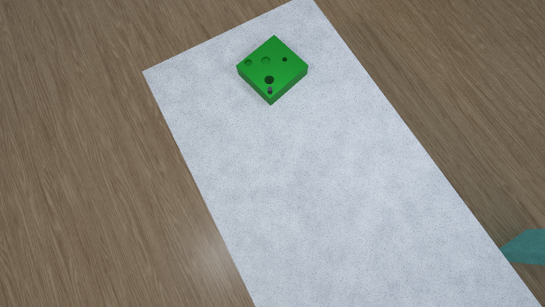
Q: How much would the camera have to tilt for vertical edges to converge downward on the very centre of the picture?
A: Approx. 15 deg.
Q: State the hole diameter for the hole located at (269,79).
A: Approx. 29mm.
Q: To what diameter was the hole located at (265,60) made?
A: Approx. 29mm.
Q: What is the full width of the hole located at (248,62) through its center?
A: Approx. 24mm.
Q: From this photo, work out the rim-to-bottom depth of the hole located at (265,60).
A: Approx. 11mm.
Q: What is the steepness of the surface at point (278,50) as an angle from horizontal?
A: Approx. 0 deg.
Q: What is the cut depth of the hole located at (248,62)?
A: Approx. 13mm.
